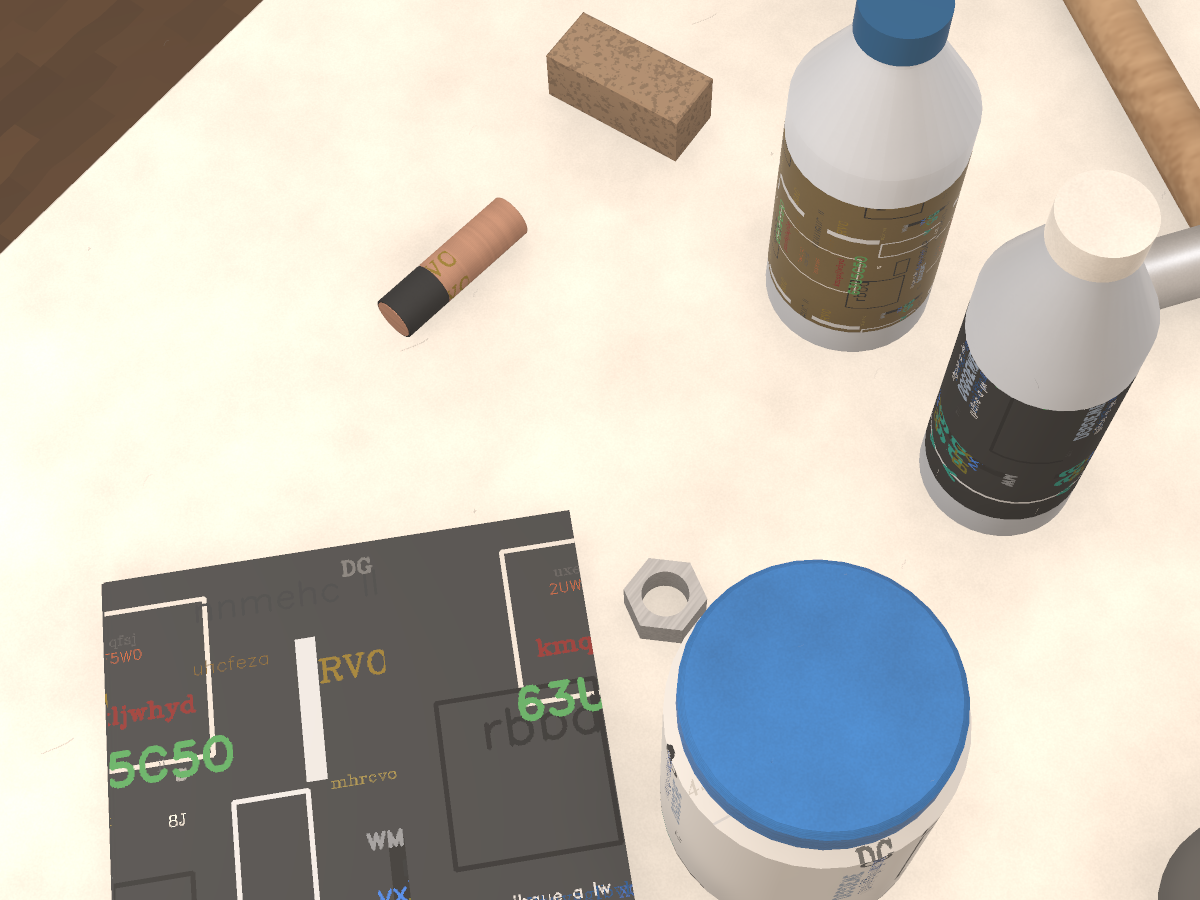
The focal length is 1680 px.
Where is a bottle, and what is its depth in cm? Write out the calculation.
Pixel: (870, 175)
Opposite edges: (780, 161), (962, 184)
Size in the image = √((962 - 780)² + (184 - 161)²) = 183 px
Real size ≈ 6.2 cm
Distance from the camera = focal length · real size / size in the image = 1680 · 6.2 / 183 = 56.9 cm
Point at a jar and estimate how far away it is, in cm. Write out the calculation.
Pixel: (811, 734)
Opposite edges: (662, 729), (970, 729)
Size in the image = 970 - 662 = 308 px
Real size ≈ 8.7 cm
Distance from the camera = focal length · real size / size in the image = 1680 · 8.7 / 308 = 47.5 cm
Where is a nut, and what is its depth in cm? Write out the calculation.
Pixel: (664, 577)
Opposite edges: (660, 640), (669, 560)
Size in the image = √((669 - 660)² + (640 - 560)²) = 81 px
Real size ≈ 2.9 cm
Distance from the camera = focal length · real size / size in the image = 1680 · 2.9 / 81 = 60.1 cm
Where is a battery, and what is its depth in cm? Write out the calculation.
Pixel: (452, 267)
Opposite edges: (389, 323), (516, 209)
Size in the image = √((516 - 389)² + (323 - 209)²) = 171 px
Real size ≈ 6.8 cm
Distance from the camera = focal length · real size / size in the image = 1680 · 6.8 / 171 = 66.8 cm
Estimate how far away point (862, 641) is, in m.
0.479
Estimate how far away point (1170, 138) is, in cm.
66.2
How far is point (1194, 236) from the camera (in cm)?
63.8
